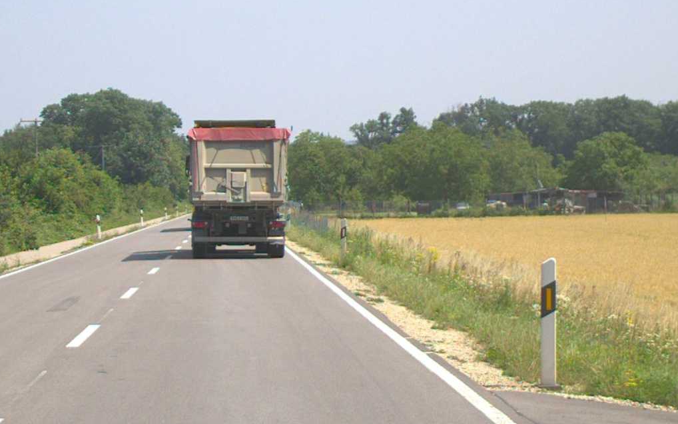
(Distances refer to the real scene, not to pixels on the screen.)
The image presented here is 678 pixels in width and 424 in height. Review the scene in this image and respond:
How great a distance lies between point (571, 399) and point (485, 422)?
7.03 ft

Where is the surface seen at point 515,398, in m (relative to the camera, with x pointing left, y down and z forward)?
(-1.35, 1.41, 17.45)

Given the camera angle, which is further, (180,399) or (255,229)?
(255,229)

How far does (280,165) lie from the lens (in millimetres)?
58492

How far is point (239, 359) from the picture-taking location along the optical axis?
2132cm

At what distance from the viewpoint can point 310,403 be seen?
55.7 feet

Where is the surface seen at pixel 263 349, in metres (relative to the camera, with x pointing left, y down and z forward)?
(0.76, 1.38, 23.07)

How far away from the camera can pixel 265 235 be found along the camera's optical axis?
192 ft

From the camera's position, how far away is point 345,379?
19.2m

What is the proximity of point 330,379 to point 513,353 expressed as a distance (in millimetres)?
3418

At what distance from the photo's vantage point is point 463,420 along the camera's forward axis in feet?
51.6

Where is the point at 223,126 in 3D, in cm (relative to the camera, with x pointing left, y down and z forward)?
(298, -219, 5876)

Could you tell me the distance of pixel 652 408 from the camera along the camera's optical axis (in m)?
17.3

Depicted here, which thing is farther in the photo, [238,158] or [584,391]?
[238,158]

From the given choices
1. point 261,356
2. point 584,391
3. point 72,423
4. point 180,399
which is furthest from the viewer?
point 261,356

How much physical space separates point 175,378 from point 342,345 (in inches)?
177

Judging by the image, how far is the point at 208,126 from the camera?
58.5 metres

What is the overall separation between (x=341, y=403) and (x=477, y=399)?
1093 mm

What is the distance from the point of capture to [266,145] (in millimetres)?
58715

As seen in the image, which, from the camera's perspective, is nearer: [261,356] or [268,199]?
[261,356]

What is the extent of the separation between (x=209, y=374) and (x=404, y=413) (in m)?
3.77

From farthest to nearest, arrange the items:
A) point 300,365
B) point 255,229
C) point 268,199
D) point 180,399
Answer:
point 255,229 > point 268,199 > point 300,365 > point 180,399

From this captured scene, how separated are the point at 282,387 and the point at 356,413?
236cm
